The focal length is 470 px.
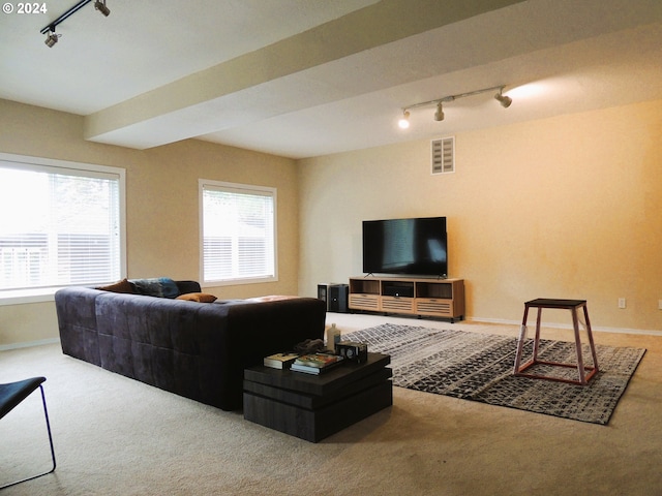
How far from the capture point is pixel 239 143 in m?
7.01

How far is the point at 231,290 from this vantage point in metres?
7.21

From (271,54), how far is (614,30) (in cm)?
231

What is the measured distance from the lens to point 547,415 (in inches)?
108

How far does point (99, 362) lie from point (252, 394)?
196 cm

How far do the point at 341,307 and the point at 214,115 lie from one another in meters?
3.73

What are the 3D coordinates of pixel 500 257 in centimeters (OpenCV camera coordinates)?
(225, 13, 620)

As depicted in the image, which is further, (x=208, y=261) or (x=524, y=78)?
(x=208, y=261)

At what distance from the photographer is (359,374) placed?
105 inches

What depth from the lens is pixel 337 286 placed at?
734 centimetres

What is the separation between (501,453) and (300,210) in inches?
255

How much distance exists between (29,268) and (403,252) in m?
4.69

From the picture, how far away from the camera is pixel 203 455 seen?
2.29m

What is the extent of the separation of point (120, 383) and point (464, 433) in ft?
8.23

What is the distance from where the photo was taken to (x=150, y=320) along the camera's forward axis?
3.25 m

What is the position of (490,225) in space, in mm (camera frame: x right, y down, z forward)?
(2146, -299, 6266)

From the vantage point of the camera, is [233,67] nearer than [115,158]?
Yes

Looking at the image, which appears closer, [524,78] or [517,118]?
[524,78]

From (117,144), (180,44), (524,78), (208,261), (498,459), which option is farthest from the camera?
(208,261)

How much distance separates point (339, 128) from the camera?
6172mm

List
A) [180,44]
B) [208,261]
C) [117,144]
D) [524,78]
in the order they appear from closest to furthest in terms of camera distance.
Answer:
[180,44], [524,78], [117,144], [208,261]

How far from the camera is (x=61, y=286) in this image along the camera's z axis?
5.34m

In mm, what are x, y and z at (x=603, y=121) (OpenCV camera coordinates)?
(3188, -1482, 5457)
